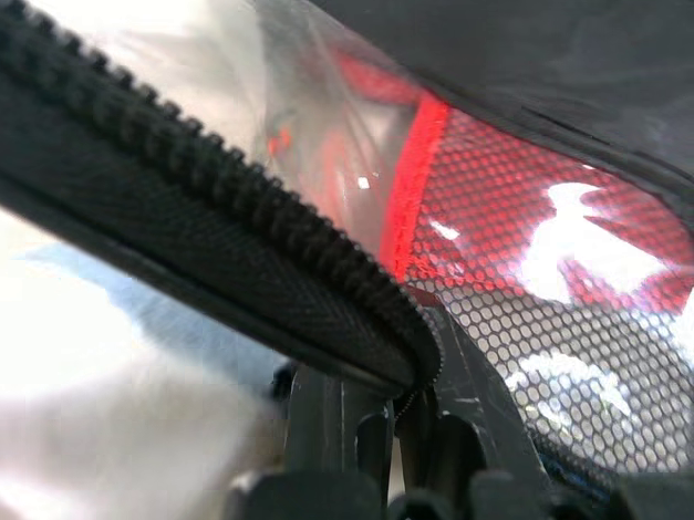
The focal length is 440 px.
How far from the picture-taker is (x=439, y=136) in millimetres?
150

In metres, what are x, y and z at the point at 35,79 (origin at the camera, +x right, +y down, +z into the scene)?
(-0.026, -0.015, 0.036)

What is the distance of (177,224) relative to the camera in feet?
0.146

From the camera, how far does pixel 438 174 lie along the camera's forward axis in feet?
0.457

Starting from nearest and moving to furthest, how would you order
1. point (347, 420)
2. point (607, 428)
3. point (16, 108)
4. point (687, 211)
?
1. point (16, 108)
2. point (347, 420)
3. point (607, 428)
4. point (687, 211)

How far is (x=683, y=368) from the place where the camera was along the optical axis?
0.361 feet

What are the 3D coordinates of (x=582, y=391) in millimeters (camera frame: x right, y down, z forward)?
(56, 31, 103)

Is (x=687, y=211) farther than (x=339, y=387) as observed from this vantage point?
Yes

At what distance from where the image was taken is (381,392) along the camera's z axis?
0.060m

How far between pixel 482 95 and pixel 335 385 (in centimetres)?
14.0

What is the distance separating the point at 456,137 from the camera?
152 mm

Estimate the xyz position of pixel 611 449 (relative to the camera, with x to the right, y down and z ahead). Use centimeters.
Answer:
(5.9, 4.2, 9.6)

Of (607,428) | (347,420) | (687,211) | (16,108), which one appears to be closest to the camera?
(16,108)

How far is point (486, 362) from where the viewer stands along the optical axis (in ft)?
0.241

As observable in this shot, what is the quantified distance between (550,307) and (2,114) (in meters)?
0.113

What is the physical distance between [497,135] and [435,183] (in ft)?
0.134

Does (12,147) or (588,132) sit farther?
(588,132)

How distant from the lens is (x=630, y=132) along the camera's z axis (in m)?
0.168

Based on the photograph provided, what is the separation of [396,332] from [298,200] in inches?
0.83

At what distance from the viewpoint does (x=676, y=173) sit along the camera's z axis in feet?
0.525

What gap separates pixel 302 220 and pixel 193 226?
0.012 meters

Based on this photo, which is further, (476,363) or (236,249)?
(476,363)
